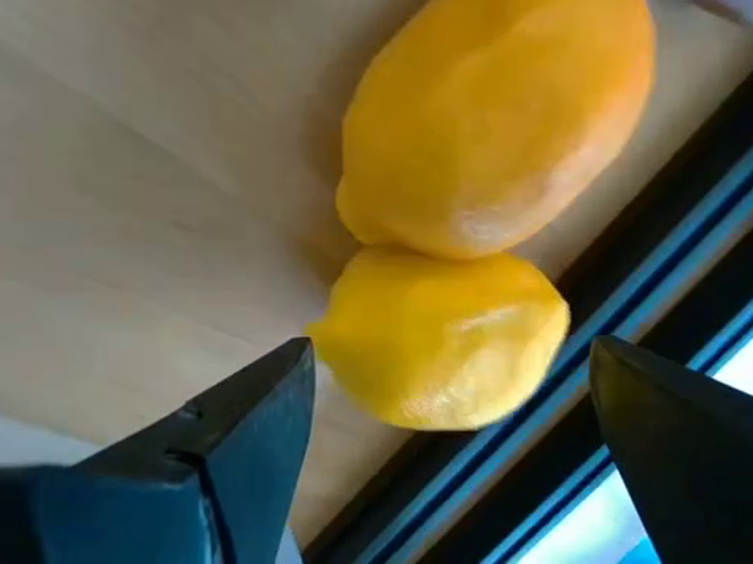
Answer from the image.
direction to move the yellow lemon located at (439,342) to reach the black frame rail located at (718,199), left or right: right
In this photo, the way the larger orange-yellow lemon located at (501,112) must go, left or right, to reach the black frame rail located at (718,199) is right.
The vertical direction in the picture that takes the larger orange-yellow lemon located at (501,112) to the yellow lemon located at (439,342) is down.
Along the image's vertical axis, the black frame rail located at (718,199) is displaced from the yellow lemon located at (439,342) in this direction: up.
Pushing the black frame rail located at (718,199) to the larger orange-yellow lemon located at (501,112) moves it, in depth from the camera, closer
